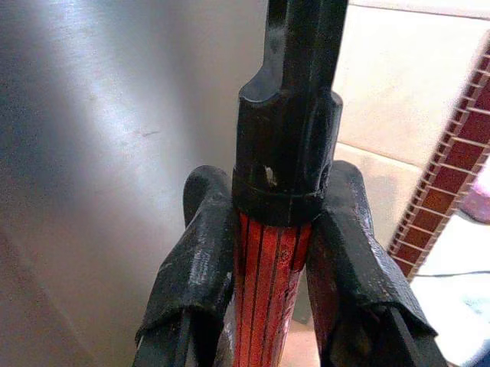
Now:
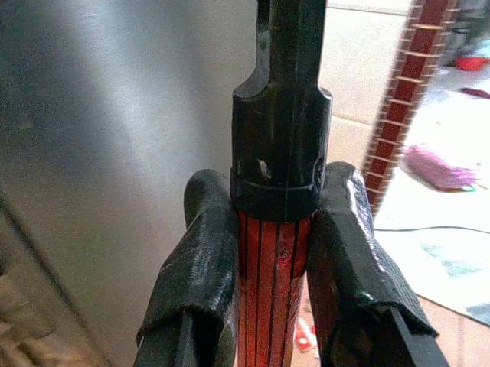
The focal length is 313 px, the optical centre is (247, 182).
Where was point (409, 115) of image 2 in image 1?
[483, 161]
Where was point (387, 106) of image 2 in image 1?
[448, 146]
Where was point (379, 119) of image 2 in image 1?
[433, 161]
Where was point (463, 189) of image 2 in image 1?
out of view
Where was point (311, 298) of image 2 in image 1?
on the gripper
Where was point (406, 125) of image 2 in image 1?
[477, 173]
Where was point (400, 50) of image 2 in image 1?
[478, 70]
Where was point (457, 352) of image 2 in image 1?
out of view
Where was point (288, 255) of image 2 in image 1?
on the gripper
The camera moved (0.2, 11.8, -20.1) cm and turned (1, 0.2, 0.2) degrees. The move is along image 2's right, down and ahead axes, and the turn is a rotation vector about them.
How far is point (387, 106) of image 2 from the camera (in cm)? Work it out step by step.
In image 1: (448, 146)
Lens distortion: small
Without the rotation = (448, 146) rotated by (-1, -0.2, -0.2) degrees = (446, 151)
Parallax in x = 446 - 387 = 59 px
Pixels from centre = 446 - 247 = 199 px
Depth = (focal length × move right - pixels from centre × move ahead) / parallax = (313 × 0.2 - 199 × (-20.1)) / 59 = (62.6 - (-3999.9)) / 59 = 4062.5 / 59 = 68.9 cm
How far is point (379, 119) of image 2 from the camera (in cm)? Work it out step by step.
In image 1: (433, 161)
Lens distortion: small
Without the rotation = (433, 161) rotated by (-1, -0.2, -0.2) degrees = (431, 166)
Parallax in x = 431 - 379 = 52 px
Pixels from centre = 431 - 247 = 184 px
Depth = (focal length × move right - pixels from centre × move ahead) / parallax = (313 × 0.2 - 184 × (-20.1)) / 52 = (62.6 - (-3698.4)) / 52 = 3761 / 52 = 72.3 cm
